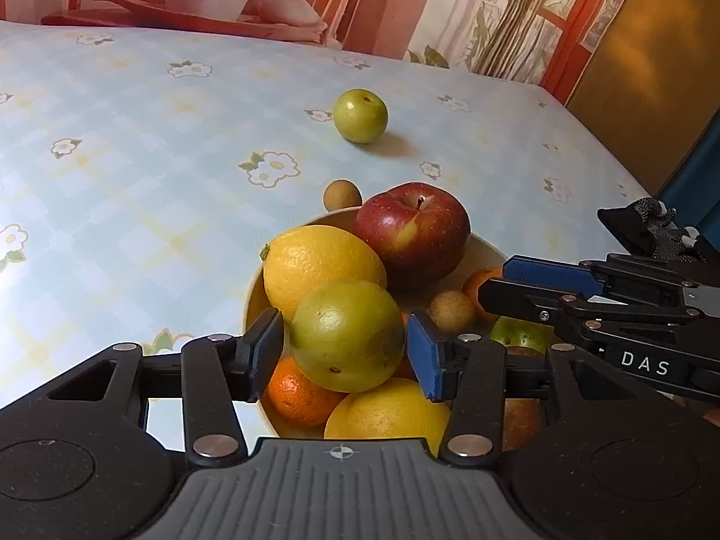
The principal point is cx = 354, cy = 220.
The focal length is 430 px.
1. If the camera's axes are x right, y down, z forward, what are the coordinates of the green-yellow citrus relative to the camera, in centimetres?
(0.2, 3.8, 13.7)
